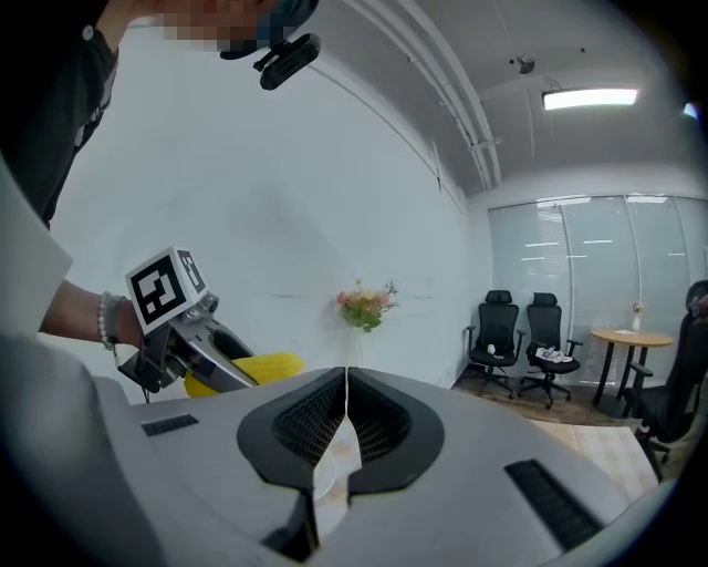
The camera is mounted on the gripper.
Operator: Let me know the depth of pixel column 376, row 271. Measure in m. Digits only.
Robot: 0.700
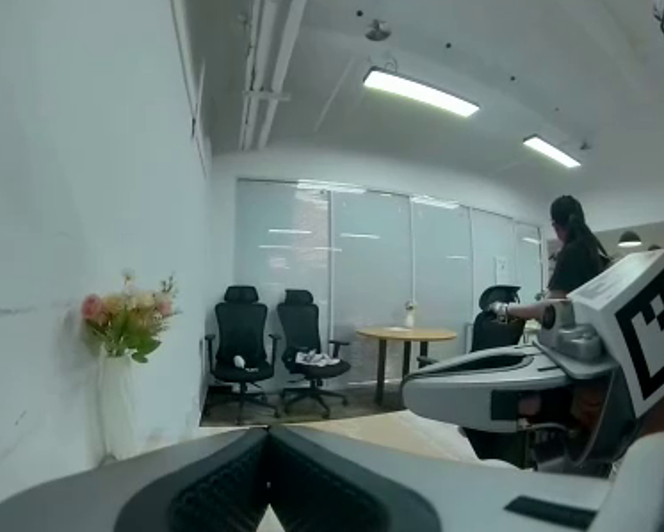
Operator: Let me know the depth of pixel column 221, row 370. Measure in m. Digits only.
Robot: 2.021
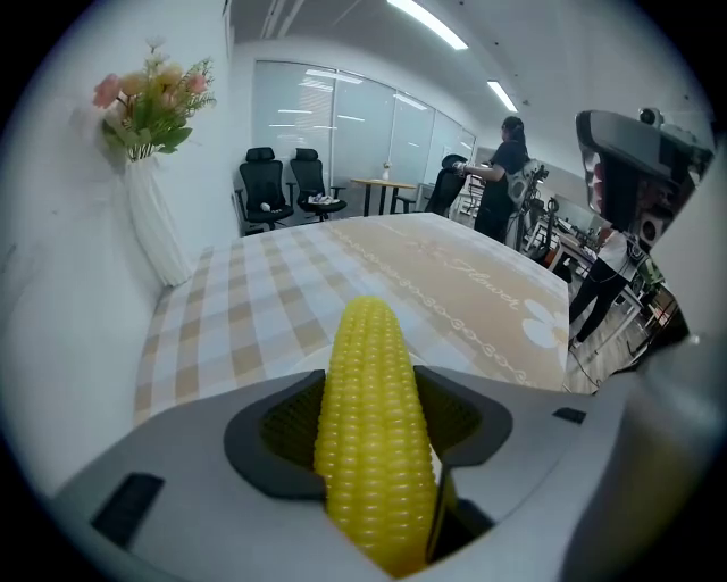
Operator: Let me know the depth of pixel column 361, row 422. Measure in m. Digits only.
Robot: 0.072
